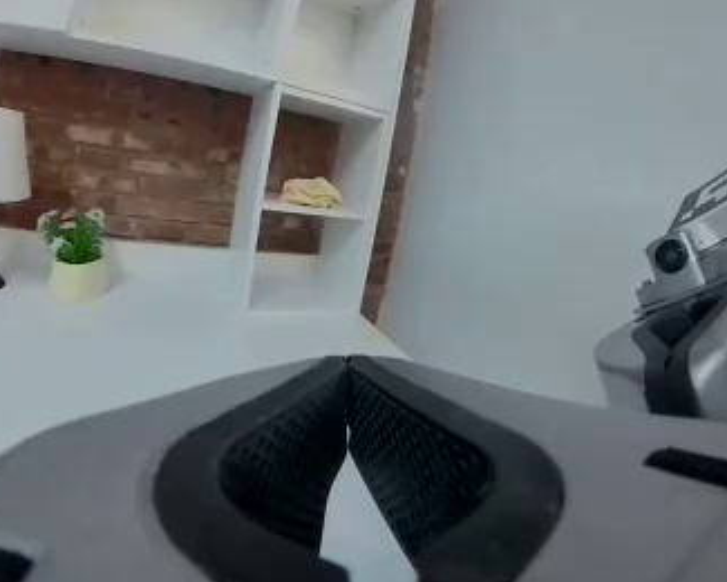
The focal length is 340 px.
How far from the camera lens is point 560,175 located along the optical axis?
0.711 m

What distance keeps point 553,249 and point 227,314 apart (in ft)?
2.506

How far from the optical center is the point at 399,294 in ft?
4.082

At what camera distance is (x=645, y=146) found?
0.538m

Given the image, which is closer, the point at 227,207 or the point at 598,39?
the point at 598,39

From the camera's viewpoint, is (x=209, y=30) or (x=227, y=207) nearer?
(x=209, y=30)

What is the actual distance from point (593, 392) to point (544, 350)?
0.151 metres

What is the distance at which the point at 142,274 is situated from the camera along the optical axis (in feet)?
2.542

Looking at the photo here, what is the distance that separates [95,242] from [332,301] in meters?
0.575

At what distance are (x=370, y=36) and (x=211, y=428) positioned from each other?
978 mm

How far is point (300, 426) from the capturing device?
89 millimetres

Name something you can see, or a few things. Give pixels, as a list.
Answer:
- white table (30, 363)

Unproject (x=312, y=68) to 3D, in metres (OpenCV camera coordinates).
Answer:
(-0.142, -0.613, 0.790)

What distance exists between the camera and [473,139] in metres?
0.913

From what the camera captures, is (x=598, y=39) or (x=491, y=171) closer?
(x=598, y=39)

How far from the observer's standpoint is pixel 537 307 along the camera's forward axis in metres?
0.802

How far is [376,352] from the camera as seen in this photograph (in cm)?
72.9

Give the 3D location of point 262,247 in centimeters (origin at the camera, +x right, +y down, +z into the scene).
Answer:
(-30.9, -12.6, 100.7)
